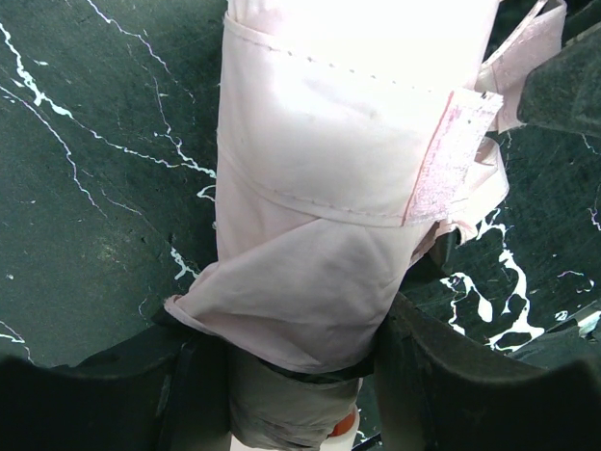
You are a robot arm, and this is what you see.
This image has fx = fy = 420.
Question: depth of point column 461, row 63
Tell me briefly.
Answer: I'd say 80mm.

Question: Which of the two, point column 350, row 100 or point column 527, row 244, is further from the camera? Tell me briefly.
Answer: Point column 527, row 244, by depth.

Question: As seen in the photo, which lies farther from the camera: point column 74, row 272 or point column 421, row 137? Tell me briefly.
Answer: Point column 74, row 272 is deeper.

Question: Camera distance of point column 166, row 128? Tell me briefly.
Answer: About 124mm from the camera.

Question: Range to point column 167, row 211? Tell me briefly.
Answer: It's about 135mm away.

